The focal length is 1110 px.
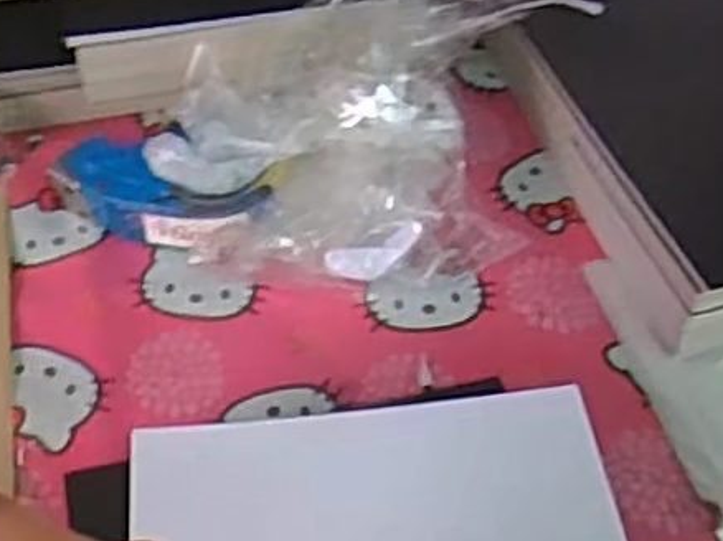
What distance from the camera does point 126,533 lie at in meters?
0.58

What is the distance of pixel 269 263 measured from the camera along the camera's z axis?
72.4 centimetres

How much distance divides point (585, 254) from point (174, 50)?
322 mm

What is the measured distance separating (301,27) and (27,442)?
32.8 cm

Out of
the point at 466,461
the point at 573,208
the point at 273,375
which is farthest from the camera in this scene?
the point at 573,208

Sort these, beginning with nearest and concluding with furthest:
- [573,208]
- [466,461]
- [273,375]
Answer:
[466,461], [273,375], [573,208]

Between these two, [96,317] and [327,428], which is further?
[96,317]

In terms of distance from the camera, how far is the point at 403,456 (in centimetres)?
58.0

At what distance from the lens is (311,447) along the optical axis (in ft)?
1.93

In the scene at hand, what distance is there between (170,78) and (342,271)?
18.3 centimetres

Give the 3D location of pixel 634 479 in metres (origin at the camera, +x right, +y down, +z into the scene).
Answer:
(0.161, 0.123, 0.672)

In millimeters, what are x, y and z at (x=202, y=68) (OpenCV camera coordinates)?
(-108, -137, 743)

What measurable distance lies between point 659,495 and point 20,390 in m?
0.40

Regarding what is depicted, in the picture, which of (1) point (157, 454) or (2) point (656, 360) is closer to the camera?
(1) point (157, 454)

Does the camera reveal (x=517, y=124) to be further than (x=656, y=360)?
Yes

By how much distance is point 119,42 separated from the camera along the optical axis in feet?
2.49

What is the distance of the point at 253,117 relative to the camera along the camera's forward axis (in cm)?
74.1

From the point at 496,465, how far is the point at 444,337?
0.557ft

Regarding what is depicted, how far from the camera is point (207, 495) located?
58.5 cm

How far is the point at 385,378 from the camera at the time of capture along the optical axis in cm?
71.4

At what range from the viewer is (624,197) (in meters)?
0.75

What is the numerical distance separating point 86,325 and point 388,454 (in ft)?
0.85

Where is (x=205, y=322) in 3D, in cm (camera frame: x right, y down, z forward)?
(-10.5, 3.5, 74.3)
